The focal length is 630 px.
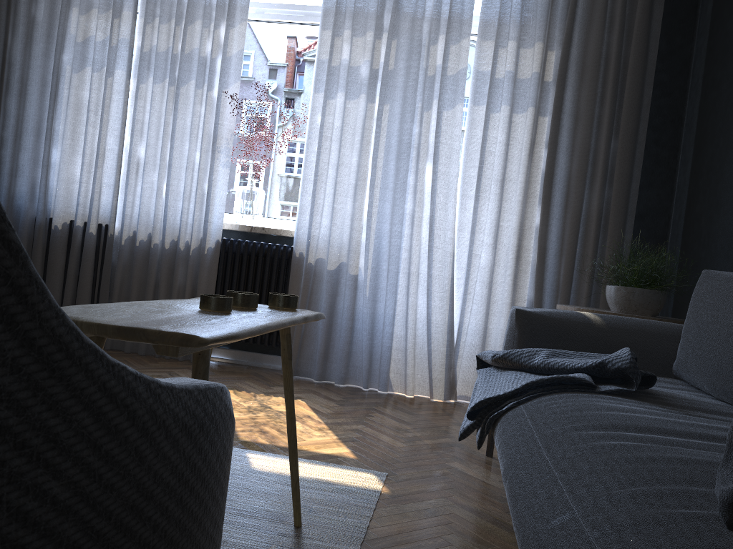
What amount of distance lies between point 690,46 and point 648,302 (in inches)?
70.4

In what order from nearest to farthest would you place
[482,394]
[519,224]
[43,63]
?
[482,394] < [519,224] < [43,63]

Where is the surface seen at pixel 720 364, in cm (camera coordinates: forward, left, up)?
(166, -93, -21)

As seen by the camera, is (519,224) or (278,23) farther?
(278,23)

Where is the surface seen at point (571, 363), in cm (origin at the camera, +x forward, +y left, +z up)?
(177, -57, -22)

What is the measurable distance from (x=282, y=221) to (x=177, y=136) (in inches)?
31.6

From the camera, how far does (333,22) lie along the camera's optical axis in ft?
11.6

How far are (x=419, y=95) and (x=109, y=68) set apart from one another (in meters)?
1.84

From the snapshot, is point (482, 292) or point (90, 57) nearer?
point (482, 292)

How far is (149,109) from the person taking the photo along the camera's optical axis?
370 centimetres

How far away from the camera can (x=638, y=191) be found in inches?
133

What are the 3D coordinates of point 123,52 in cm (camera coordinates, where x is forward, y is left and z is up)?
(380, 146, 139)

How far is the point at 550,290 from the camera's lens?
3.42m

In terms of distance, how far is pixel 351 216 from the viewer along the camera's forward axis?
3569mm

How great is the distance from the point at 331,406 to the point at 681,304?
1.82 m

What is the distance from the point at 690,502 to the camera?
2.72 ft

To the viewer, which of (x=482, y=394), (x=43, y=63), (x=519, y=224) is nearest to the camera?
(x=482, y=394)

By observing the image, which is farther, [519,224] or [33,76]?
[33,76]

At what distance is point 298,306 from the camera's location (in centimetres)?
358

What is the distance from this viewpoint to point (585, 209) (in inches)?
133

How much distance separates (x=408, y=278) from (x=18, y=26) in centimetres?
287

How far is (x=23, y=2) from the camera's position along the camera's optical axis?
3.84m

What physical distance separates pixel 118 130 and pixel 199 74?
62cm
